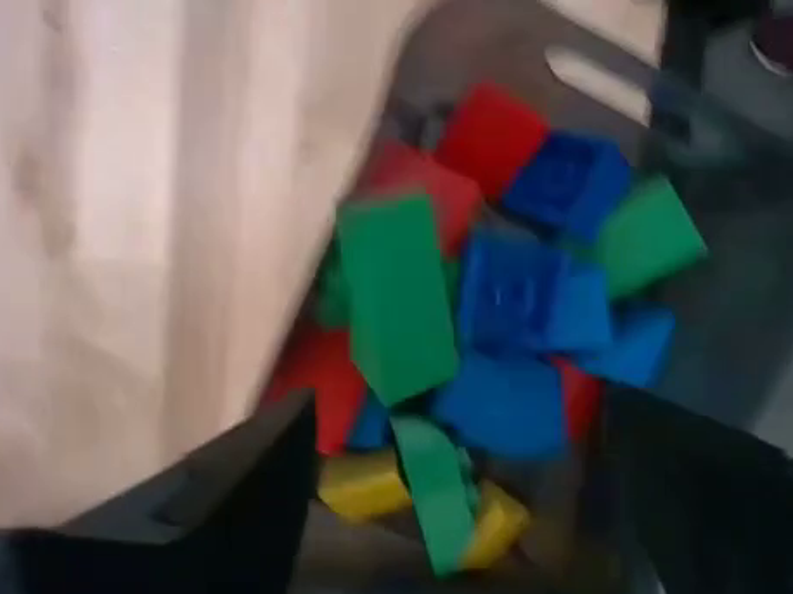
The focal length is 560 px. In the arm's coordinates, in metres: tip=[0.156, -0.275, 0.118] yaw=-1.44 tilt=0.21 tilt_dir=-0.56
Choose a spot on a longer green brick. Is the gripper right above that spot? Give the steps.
Longer green brick: at (400, 297)
Where the gripper would land: (410, 343)
Offset right in the image ≈ -0.002 m
Offset up in the image ≈ 0.014 m
Image right, in the arm's axes = (cos(yaw), sin(yaw)) = (cos(-1.44), sin(-1.44)) = (0.130, -0.991)
Image up, in the arm's axes = (-sin(yaw), cos(yaw)) = (0.991, 0.130)
Move = offset right × image right + offset up × image up = -0.002 × (0.130, -0.991) + 0.014 × (0.991, 0.130) = (0.014, 0.004) m
Goal = tip + move = (0.156, -0.275) + (0.014, 0.004) = (0.170, -0.271) m
Length of the move = √(0.014² + 0.004²) = 0.015 m
Lined up (within 0.02 m)? 0.015 < 0.02, so yes
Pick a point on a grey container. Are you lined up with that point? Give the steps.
Grey container: at (745, 347)
Where the gripper would land: (410, 343)
Offset right in the image ≈ 0.108 m
Offset up in the image ≈ -0.004 m
Image right, in the arm's axes = (cos(yaw), sin(yaw)) = (cos(-1.44), sin(-1.44)) = (0.130, -0.991)
Image up, in the arm's axes = (-sin(yaw), cos(yaw)) = (0.991, 0.130)
Move = offset right × image right + offset up × image up = 0.108 × (0.130, -0.991) + (-0.004) × (0.991, 0.130) = (0.010, -0.108) m
Goal = tip + move = (0.156, -0.275) + (0.010, -0.108) = (0.166, -0.383) m
Length of the move = √(0.010² + (-0.108)²) = 0.108 m
Lined up (within 0.02 m)? 0.108 ≥ 0.02, so no
